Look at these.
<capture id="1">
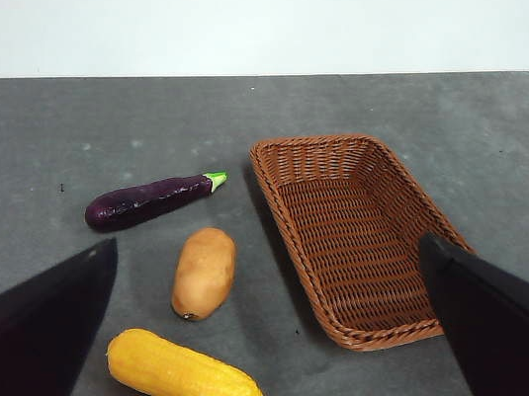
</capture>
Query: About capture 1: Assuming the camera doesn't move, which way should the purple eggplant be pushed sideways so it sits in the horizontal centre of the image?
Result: Right.
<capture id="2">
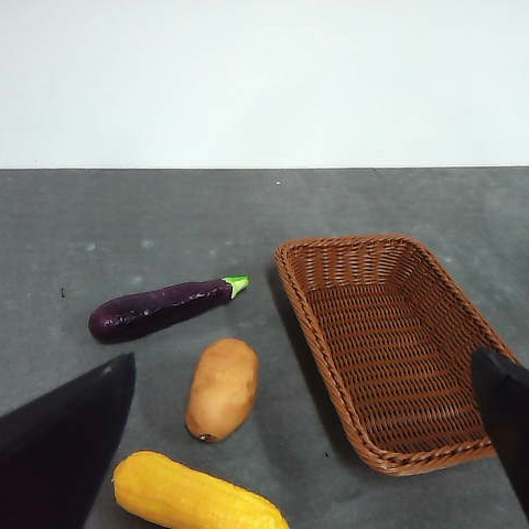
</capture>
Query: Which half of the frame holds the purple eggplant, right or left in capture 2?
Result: Left.
